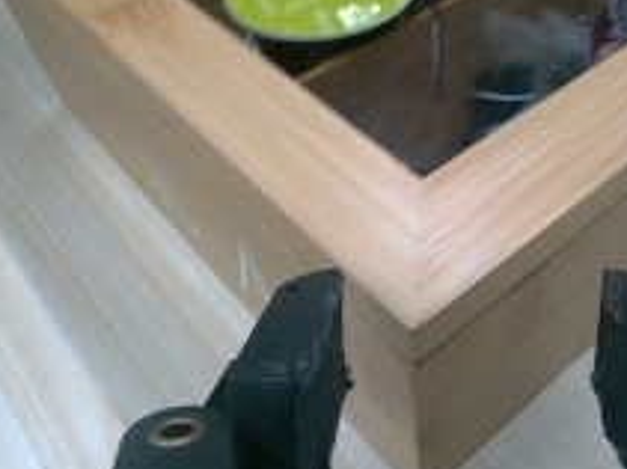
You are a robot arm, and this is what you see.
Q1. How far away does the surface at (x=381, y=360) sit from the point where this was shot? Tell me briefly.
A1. It's 12.7 cm away.

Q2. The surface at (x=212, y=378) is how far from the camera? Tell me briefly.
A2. The camera is 20.1 cm from the surface at (x=212, y=378).

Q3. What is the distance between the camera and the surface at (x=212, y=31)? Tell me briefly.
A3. 16.5 cm, roughly.

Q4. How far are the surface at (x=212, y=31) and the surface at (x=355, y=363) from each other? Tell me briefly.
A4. 8.7 cm

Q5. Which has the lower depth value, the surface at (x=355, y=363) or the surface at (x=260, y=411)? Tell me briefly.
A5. The surface at (x=260, y=411).

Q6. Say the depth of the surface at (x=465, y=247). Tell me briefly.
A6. About 11.6 cm.

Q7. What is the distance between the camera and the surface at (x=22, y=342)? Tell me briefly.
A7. Looks like 22.1 cm.

